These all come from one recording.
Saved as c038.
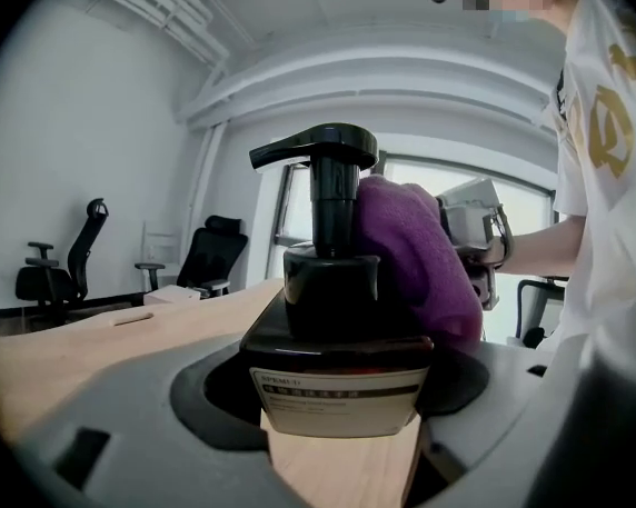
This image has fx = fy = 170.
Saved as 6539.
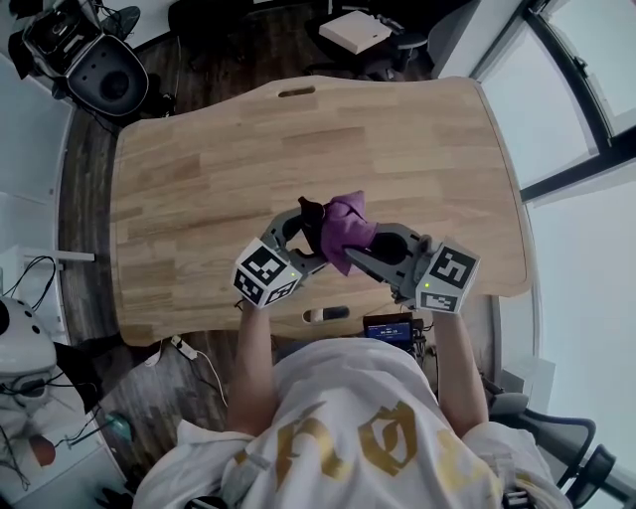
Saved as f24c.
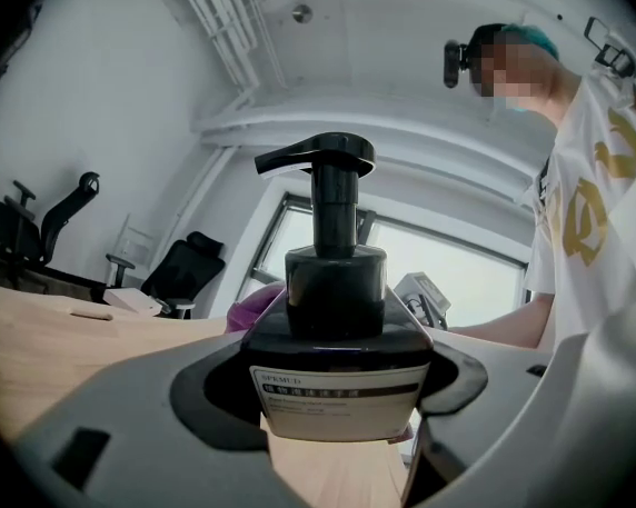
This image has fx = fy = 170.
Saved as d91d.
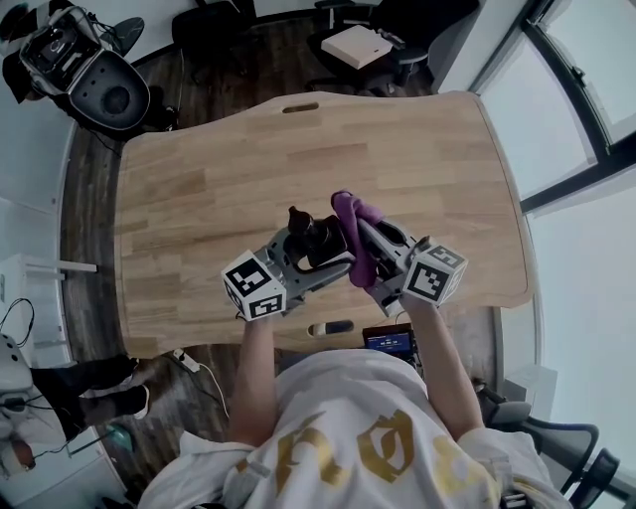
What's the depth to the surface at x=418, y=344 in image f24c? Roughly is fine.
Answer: 6 centimetres
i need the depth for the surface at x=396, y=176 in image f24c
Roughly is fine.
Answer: 118 centimetres
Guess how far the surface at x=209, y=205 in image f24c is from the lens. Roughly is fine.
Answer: 161 centimetres
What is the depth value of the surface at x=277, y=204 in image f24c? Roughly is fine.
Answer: 165 centimetres
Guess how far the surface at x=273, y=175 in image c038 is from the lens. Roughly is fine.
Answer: 146 centimetres
